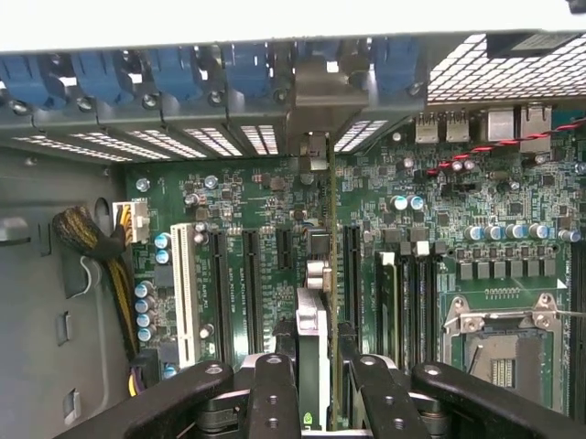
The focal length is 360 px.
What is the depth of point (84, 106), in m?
0.110
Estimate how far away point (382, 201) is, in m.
0.223
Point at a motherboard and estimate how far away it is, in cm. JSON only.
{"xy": [454, 260], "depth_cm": 22.5}
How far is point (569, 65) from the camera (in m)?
0.137
